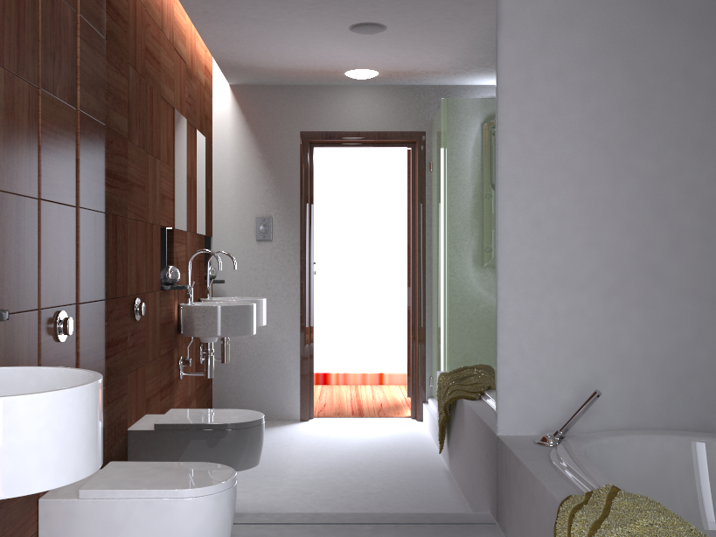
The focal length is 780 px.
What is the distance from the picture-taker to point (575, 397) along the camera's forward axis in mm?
2894

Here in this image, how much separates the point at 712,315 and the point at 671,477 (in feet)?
2.05

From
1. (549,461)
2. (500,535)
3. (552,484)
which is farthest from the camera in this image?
(500,535)

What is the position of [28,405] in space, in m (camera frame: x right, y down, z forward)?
(-0.55, 0.23, 1.27)

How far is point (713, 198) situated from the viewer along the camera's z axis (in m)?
2.90

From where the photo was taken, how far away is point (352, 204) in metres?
2.84

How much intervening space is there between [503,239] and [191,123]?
1229 mm

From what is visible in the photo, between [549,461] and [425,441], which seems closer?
[549,461]

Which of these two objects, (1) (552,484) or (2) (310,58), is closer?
(1) (552,484)

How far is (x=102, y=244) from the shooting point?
2.78 meters

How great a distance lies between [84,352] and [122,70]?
1.04 metres

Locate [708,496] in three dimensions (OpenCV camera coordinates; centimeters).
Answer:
(119, 77, 268)

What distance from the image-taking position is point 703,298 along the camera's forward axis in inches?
114

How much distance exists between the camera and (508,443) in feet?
9.02

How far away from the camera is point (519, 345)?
289 cm

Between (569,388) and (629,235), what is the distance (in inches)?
23.9

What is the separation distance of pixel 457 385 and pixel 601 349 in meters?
0.55

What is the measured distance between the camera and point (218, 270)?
9.30 feet

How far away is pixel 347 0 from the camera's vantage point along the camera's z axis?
2840 millimetres

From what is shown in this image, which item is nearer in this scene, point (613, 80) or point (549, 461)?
point (549, 461)

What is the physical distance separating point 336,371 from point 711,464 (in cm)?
133

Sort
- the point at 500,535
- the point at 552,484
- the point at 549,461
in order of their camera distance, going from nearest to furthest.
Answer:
the point at 552,484 → the point at 549,461 → the point at 500,535

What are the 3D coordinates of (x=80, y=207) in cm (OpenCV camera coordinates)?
(-92, -20, 255)
